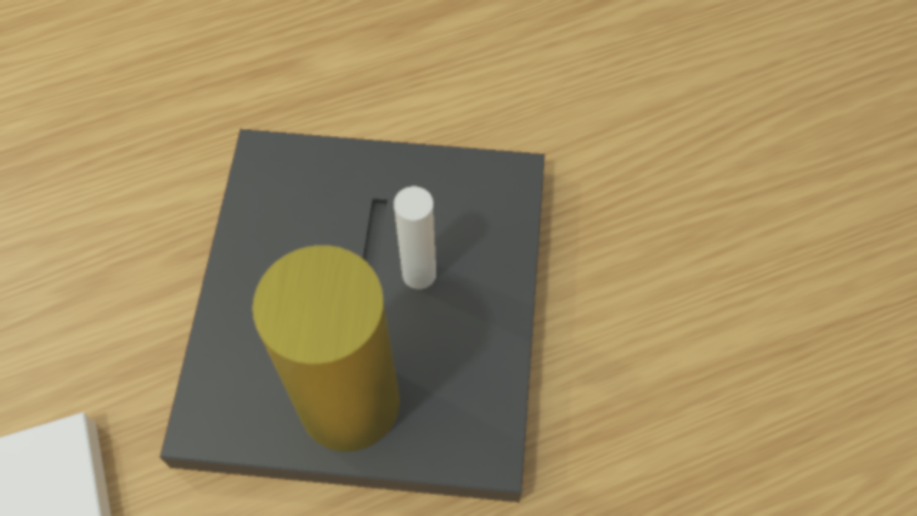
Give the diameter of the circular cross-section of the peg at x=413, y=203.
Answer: Around 1.0 centimeters
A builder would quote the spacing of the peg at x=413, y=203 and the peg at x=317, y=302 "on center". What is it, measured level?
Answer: Around 4.6 centimeters
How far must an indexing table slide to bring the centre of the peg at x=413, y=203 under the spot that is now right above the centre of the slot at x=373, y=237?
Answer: Around 2.0 centimeters
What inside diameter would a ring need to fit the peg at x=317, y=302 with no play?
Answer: Around 2.9 centimeters
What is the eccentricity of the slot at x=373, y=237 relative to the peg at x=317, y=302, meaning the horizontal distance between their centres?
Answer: Around 5.5 centimeters
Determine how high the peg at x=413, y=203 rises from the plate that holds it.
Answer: Around 4.3 centimeters
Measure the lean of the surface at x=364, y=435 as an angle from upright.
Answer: Around 0°
